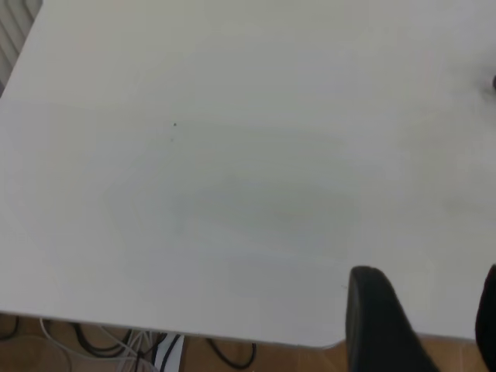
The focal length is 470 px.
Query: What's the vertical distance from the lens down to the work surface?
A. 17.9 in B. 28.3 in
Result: A.
